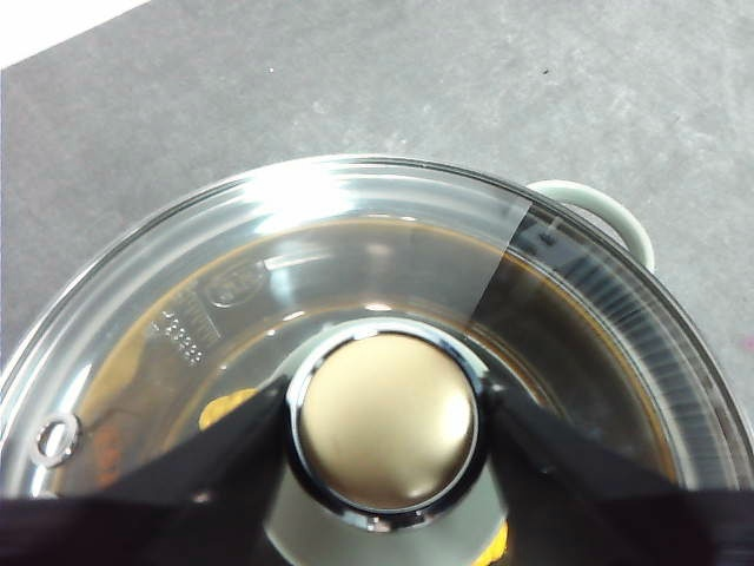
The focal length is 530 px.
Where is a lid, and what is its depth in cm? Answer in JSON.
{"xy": [381, 282], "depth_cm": 23.4}
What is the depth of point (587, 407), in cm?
22.7
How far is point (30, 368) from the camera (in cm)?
17.9
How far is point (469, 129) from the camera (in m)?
0.418
